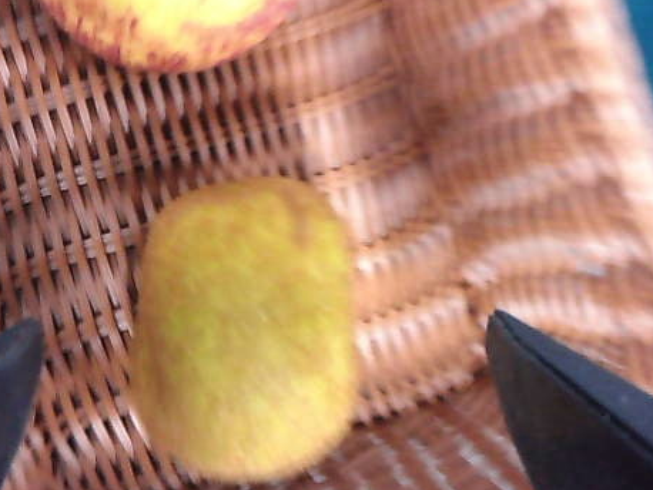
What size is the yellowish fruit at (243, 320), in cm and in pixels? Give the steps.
Real span ~ 6.8 cm
Opposite edges: (243, 178), (243, 482)
Span in the image = 482 - 178 = 304 px
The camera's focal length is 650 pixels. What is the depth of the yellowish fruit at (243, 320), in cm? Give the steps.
Depth = focal length * real span / span in the image = 650 * 6.8 / 304 = 14.5 cm
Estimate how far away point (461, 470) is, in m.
0.168
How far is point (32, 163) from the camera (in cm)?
18.3
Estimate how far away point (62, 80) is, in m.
0.189
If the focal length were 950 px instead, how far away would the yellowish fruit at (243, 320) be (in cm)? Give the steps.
Depth = focal length * real span / span in the image = 950 * 6.8 / 304 = 21.2 cm
